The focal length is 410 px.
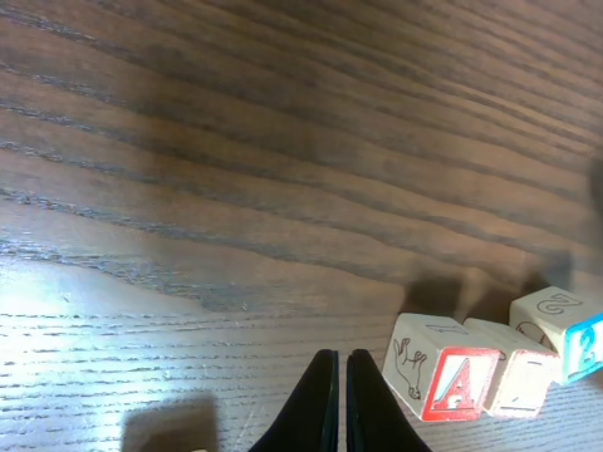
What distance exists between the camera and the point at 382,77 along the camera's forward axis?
14.2cm

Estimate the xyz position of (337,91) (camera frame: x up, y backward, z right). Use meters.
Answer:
(0.046, -0.138, 0.012)

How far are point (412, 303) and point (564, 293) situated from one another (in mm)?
85

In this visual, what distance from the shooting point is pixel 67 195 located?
4.77 inches

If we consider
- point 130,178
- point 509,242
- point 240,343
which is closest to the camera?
point 130,178

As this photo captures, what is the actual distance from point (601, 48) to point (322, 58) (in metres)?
0.137

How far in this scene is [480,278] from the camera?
6.98 inches

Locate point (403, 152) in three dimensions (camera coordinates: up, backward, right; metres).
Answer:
(0.028, -0.152, 0.039)

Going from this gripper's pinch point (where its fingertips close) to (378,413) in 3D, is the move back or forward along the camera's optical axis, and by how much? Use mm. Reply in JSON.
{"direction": "back", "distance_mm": 32}

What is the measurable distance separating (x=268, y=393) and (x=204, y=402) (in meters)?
0.023

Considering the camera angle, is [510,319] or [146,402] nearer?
[146,402]

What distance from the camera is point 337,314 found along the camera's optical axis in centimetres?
15.8

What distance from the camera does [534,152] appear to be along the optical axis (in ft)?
0.565

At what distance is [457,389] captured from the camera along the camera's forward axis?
14.6 centimetres

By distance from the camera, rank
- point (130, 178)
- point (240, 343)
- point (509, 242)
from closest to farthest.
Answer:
1. point (130, 178)
2. point (240, 343)
3. point (509, 242)

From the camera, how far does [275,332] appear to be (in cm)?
15.1

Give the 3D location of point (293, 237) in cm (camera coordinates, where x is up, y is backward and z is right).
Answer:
(-0.4, -14.5, -0.3)

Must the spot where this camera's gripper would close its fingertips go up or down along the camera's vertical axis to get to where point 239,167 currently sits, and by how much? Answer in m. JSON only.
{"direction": "up", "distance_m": 0.053}

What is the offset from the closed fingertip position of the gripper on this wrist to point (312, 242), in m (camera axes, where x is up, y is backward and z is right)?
(0.028, -0.053, -0.004)

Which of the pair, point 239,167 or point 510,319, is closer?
point 239,167

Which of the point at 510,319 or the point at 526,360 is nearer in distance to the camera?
the point at 526,360

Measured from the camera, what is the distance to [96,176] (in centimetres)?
12.2

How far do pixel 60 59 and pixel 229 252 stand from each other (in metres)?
0.071

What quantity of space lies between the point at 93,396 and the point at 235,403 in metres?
0.047

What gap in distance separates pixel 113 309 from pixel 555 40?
0.199 m

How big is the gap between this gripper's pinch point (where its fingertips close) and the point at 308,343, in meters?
0.063

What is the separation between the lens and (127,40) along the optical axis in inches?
4.61
